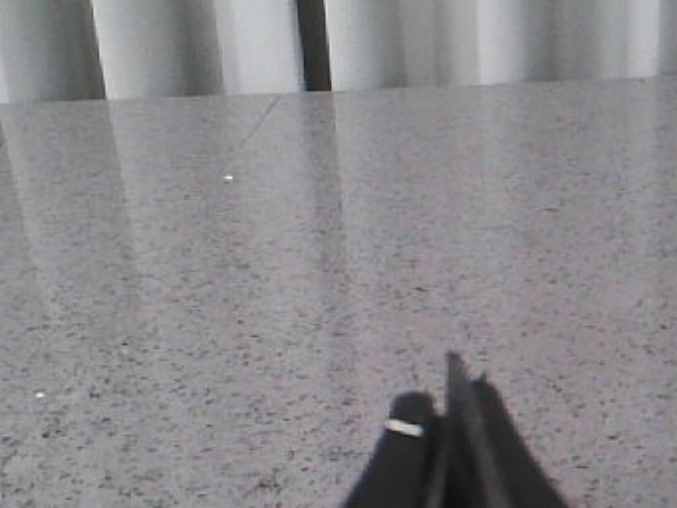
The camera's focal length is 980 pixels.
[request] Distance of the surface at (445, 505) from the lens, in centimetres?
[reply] 8.9
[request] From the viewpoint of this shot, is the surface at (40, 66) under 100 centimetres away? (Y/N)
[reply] Y
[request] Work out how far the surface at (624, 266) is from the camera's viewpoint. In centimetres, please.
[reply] 40.9
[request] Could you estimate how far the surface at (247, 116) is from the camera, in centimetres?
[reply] 70.1
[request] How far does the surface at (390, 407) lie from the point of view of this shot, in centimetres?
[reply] 32.2
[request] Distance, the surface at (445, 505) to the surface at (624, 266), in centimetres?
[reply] 34.0
